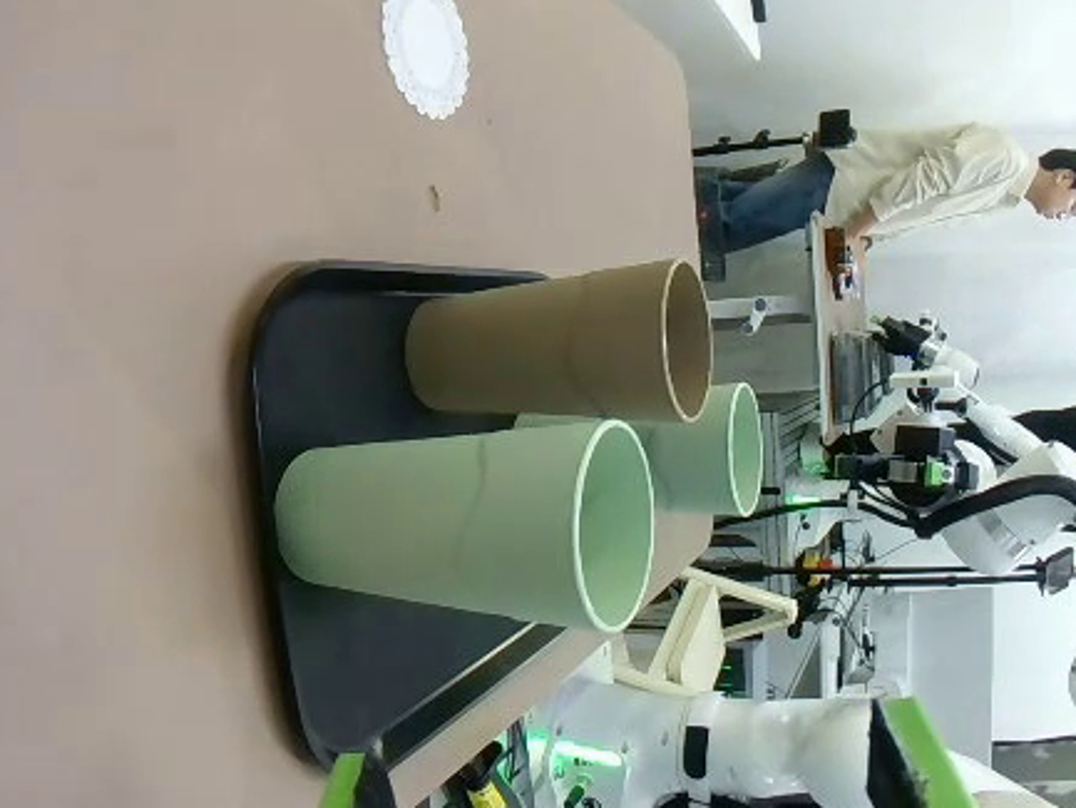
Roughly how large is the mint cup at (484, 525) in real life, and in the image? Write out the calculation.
True size ~ 16.4 cm
Endpoints: (277, 525), (652, 525)
Size in the image = 652 - 277 = 375 px
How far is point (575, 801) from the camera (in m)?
0.875
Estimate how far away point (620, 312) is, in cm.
42.4
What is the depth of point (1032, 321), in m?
3.225
